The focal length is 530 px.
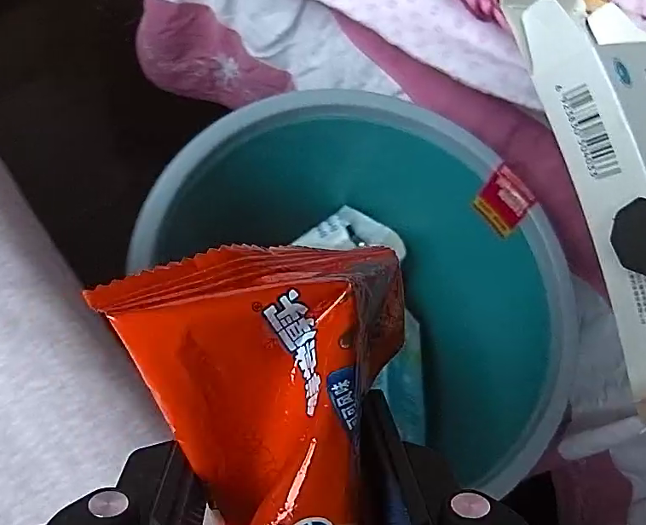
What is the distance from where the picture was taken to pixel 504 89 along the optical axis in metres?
0.265

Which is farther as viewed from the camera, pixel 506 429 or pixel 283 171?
pixel 283 171

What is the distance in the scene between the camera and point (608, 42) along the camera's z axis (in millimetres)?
122

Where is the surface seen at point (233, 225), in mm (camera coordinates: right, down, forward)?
(-57, -24, 329)

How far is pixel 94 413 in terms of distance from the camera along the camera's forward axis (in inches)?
5.74

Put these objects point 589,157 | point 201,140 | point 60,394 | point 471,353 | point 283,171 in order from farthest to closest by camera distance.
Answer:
point 471,353
point 283,171
point 201,140
point 60,394
point 589,157

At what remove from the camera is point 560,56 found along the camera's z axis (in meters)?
0.122

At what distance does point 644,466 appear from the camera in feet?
1.273

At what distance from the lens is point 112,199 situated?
2.486 feet

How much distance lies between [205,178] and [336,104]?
8.4 cm

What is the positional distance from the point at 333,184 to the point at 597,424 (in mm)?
284

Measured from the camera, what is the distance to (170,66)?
1.781 ft

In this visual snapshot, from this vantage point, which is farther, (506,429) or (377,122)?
(377,122)

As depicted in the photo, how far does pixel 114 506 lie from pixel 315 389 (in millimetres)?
38

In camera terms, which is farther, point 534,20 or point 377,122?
point 377,122

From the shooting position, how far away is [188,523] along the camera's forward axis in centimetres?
7.8

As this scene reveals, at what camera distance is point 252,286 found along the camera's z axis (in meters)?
0.083

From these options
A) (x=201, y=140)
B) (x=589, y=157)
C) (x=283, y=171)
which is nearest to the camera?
(x=589, y=157)

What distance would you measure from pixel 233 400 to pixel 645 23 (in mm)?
258

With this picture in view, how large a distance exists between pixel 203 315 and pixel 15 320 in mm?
108

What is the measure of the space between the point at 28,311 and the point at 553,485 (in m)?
0.581

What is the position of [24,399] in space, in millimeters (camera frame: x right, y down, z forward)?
(-93, 43, 142)

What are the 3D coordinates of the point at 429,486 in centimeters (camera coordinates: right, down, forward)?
(1.9, 3.9, 8.4)
